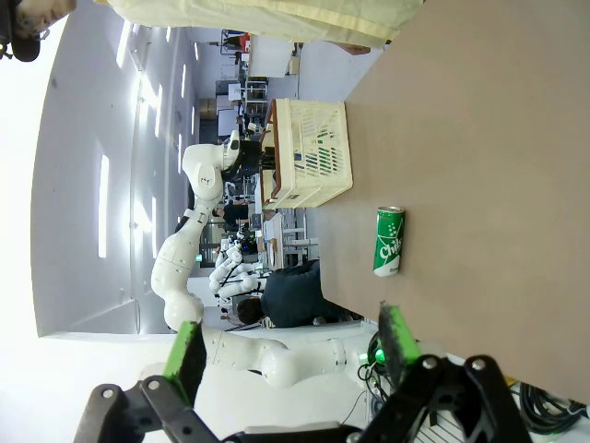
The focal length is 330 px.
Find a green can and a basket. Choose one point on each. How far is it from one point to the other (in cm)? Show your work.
Green can: at (390, 217), depth ≈ 60.9 cm
Basket: at (314, 152), depth ≈ 85.7 cm
Gap in the image plane ≈ 21.8 cm
Depth gap = 85.7 - 60.9 = 24.8 cm
Total distance = sqrt(gap in the image plane^2 + depth gap^2) = sqrt(21.8^2 + 24.8^2) = 33.0 cm
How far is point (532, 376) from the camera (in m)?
0.304
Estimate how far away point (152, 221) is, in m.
4.240
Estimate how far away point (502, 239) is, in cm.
37.3
